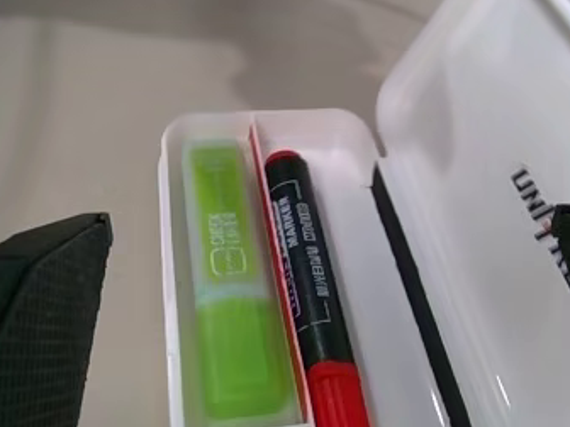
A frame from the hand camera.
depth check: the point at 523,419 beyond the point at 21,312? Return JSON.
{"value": true}
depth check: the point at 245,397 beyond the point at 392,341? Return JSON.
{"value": false}
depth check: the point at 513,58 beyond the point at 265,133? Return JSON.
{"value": false}
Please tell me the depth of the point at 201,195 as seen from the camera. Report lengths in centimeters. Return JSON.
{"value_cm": 24.8}
